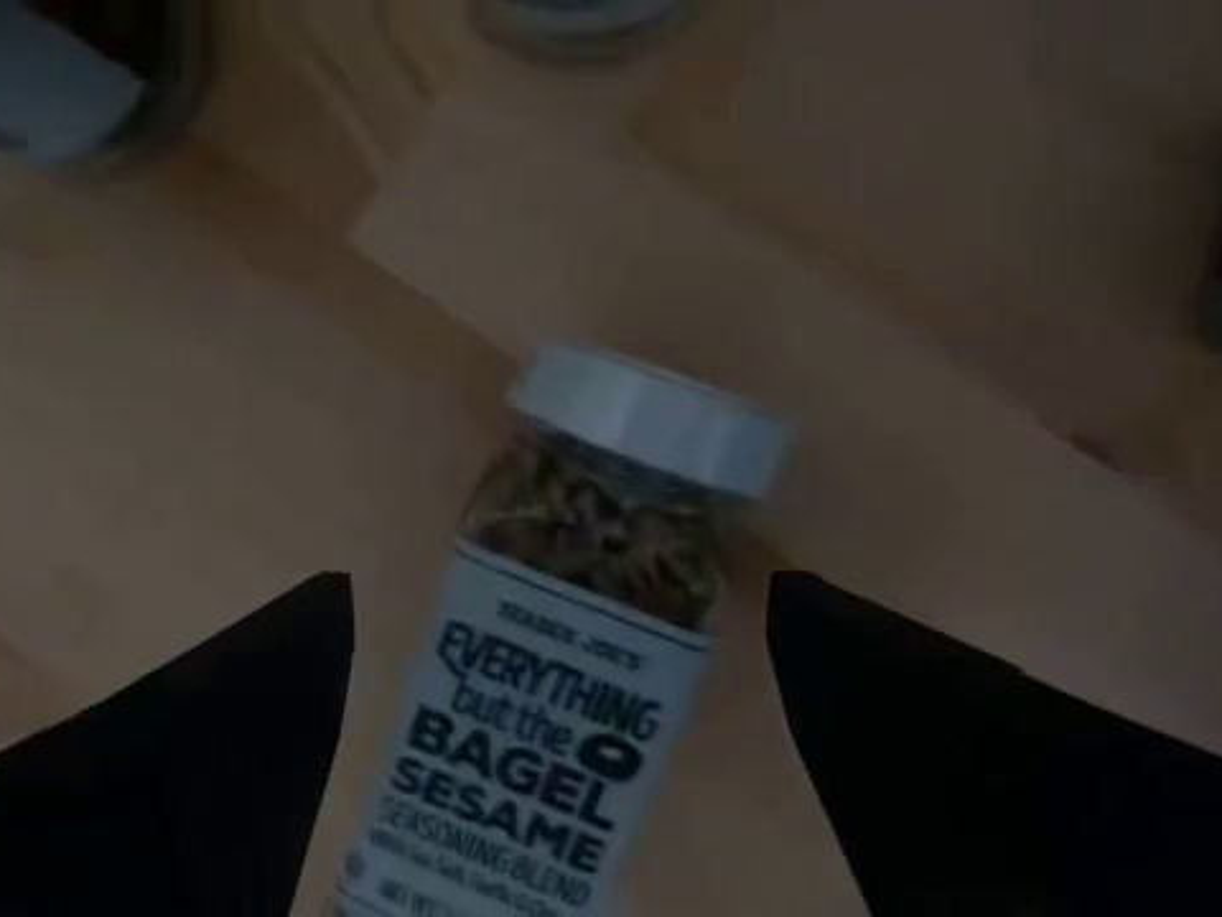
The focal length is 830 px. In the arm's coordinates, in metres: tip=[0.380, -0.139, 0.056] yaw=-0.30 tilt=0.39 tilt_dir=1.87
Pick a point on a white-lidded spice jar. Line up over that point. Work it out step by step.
White-lidded spice jar: at (561, 661)
Where the gripper would land: (592, 591)
Offset right in the image ≈ -0.005 m
Offset up in the image ≈ -0.011 m
Image right, in the arm's axes = (cos(yaw), sin(yaw)) = (cos(-0.30), sin(-0.30)) = (0.955, -0.296)
Image up, in the arm's axes = (-sin(yaw), cos(yaw)) = (0.296, 0.955)
Move = offset right · image right + offset up · image up = -0.005 · (0.955, -0.296) + (-0.011) · (0.296, 0.955) = (-0.008, -0.009) m
Goal = tip + move = (0.380, -0.139) + (-0.008, -0.009) = (0.372, -0.148) m
Distance to move = √((-0.008)² + (-0.009)²) = 0.012 m
Lined up before the move (within 0.02 m)? 0.012 < 0.02, so yes
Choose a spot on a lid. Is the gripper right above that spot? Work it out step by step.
Lid: at (653, 416)
Where the gripper would land: (592, 591)
Offset right in the image ≈ 0.009 m
Offset up in the image ≈ 0.026 m
Image right, in the arm's axes = (cos(yaw), sin(yaw)) = (cos(-0.30), sin(-0.30)) = (0.955, -0.296)
Image up, in the arm's axes = (-sin(yaw), cos(yaw)) = (0.296, 0.955)
Move = offset right · image right + offset up · image up = 0.009 · (0.955, -0.296) + 0.026 · (0.296, 0.955) = (0.016, 0.022) m
Goal = tip + move = (0.380, -0.139) + (0.016, 0.022) = (0.396, -0.117) m
Distance to move = √(0.016² + 0.022²) = 0.027 m
Lined up (within 0.02 m)? 0.027 ≥ 0.02, so no
